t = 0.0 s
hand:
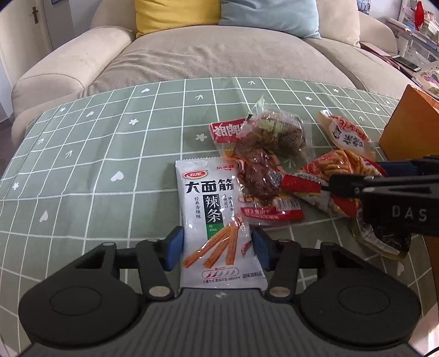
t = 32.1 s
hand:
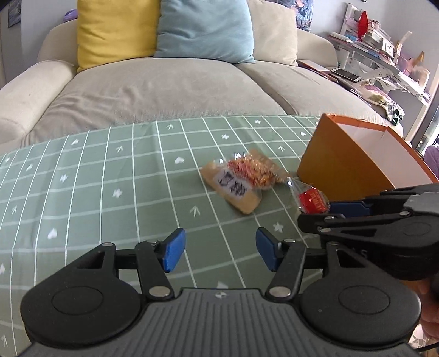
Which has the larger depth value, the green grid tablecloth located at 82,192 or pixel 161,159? Pixel 161,159.
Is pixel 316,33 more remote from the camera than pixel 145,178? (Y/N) Y.
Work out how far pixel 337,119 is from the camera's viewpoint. 25.8 centimetres.
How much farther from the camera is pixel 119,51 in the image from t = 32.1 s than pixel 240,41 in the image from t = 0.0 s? 17.3 centimetres.
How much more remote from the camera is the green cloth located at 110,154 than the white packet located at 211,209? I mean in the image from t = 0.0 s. 5.7 centimetres.
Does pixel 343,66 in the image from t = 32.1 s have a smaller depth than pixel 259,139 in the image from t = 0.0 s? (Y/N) N.
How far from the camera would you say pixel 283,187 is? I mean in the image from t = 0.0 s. 18.7 centimetres.
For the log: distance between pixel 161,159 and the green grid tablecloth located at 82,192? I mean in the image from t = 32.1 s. 13.1 centimetres.
